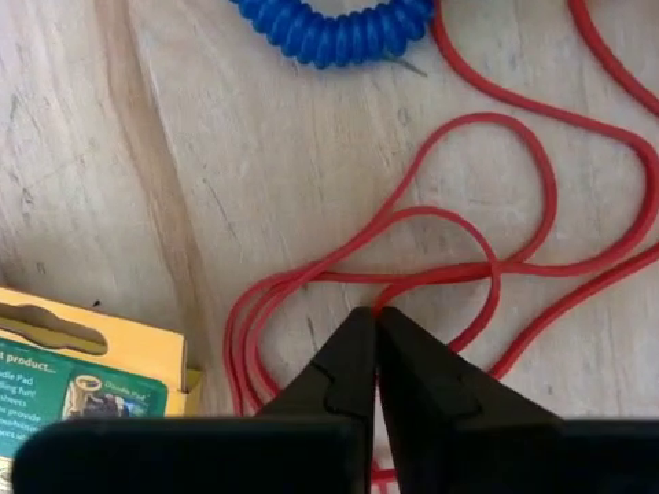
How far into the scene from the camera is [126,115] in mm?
94

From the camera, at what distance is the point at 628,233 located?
8.9 centimetres

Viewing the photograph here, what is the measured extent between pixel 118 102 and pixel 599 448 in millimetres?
100

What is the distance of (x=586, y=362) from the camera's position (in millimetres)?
89

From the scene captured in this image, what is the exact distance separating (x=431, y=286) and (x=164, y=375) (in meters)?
0.06

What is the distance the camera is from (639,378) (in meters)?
0.09

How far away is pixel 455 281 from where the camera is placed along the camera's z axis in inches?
3.74

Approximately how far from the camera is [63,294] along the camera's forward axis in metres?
0.10

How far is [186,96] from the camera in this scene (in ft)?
0.30

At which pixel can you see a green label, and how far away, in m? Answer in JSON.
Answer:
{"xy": [40, 371], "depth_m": 0.097}

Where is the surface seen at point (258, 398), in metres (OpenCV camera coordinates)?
(-0.017, 0.036, 0.106)

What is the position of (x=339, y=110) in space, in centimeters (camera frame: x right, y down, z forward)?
(0.2, -2.8, 9.0)

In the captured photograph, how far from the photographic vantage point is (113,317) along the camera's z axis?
0.294ft

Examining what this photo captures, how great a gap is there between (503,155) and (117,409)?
0.326ft

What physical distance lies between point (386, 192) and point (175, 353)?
0.06 metres

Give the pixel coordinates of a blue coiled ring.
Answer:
[334, 29]
